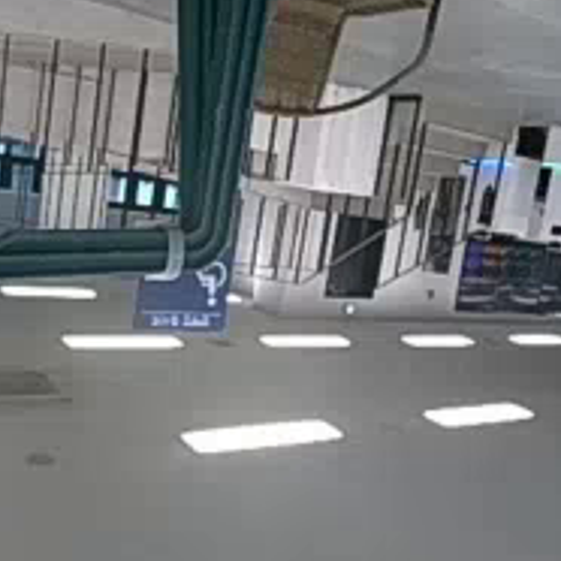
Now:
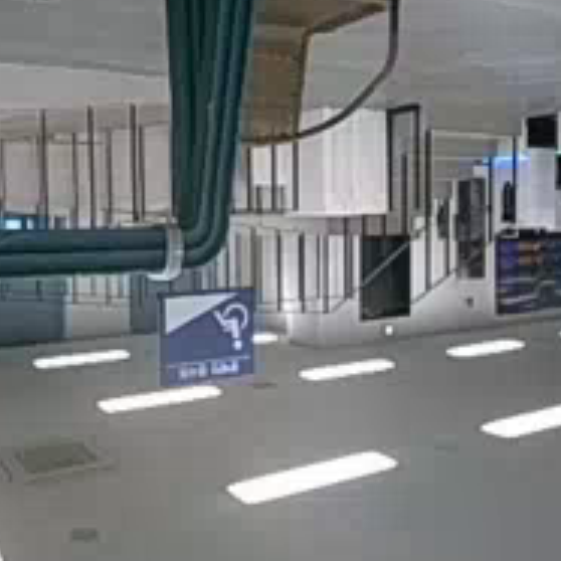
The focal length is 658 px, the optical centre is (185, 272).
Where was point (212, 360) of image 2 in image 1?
[185, 312]
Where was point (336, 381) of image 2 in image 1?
[292, 350]
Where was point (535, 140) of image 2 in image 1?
[523, 149]
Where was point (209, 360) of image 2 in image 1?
[182, 312]
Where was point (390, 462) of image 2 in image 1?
[337, 434]
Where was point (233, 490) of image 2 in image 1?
[186, 438]
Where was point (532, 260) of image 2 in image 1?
[496, 264]
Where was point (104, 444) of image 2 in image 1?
[65, 378]
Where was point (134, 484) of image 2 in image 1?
[91, 419]
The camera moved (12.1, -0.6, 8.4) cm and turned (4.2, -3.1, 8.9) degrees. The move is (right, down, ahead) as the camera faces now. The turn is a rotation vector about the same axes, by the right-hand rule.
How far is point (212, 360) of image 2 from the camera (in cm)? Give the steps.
In image 1: (185, 312)
Lens distortion: small
Corrected for the turn = (185, 312) rotated by (-4.2, 3.1, -8.9) degrees = (231, 357)
Parallax in x = 231 - 212 = 19 px
Pixels from centre = 231 - 185 = 46 px
Depth = (focal length * move right - pixels from centre * move ahead) / parallax = (658 * 12.1 - 46 * 8.4) / 19 = (7961.8 - 386.4) / 19 = 7575.4 / 19 = 398.7 cm
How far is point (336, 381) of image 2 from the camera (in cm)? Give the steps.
In image 1: (292, 350)
Lens distortion: small
Corrected for the turn = (292, 350) rotated by (-4.2, 3.1, -8.9) degrees = (345, 380)
Parallax in x = 345 - 336 = 9 px, too small to triangulate
Estimated depth ≈ 610.9 cm
